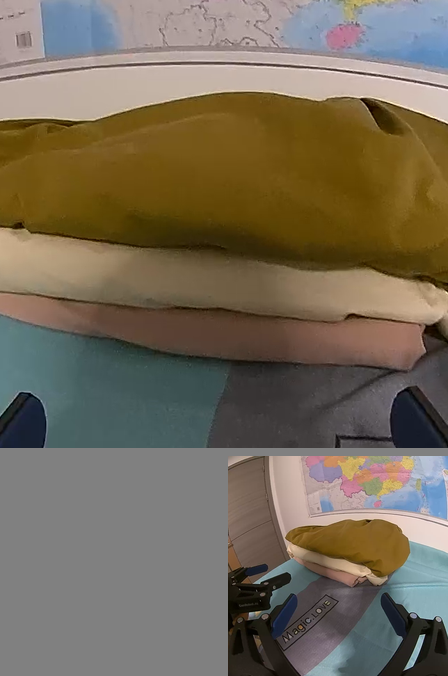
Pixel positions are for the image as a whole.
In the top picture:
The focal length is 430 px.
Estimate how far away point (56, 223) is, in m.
0.26
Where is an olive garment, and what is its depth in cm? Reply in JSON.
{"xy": [228, 192], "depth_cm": 23.4}
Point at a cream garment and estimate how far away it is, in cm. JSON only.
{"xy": [159, 275], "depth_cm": 24.9}
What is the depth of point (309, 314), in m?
0.24
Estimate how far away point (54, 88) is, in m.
0.49
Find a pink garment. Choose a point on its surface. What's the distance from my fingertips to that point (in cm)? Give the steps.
Where the fingertips would meet: pixel (213, 381), depth ≈ 13.1 cm
Pink garment: pixel (214, 327), depth ≈ 25.1 cm
Forward = object depth - fingertip depth = 25.1 - 13.1 = 12.0 cm
Right of the fingertips ≈ 0.1 cm
Down from the fingertips ≈ -0.1 cm
Distance = sqrt(forward^2 + right^2 + down^2) = sqrt(12.0^2 + 0.1^2 + (-0.1)^2) = 12.0 cm
